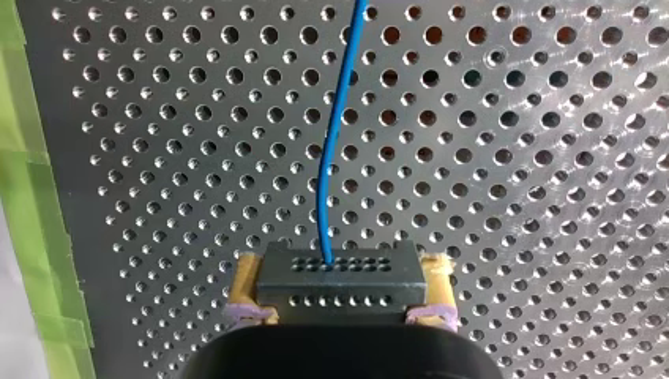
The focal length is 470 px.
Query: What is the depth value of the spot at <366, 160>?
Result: 26.9 cm
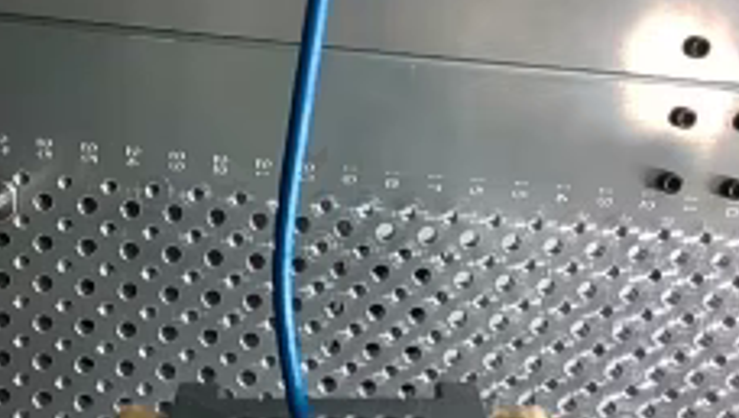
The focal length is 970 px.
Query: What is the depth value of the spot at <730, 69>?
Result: 45.0 cm
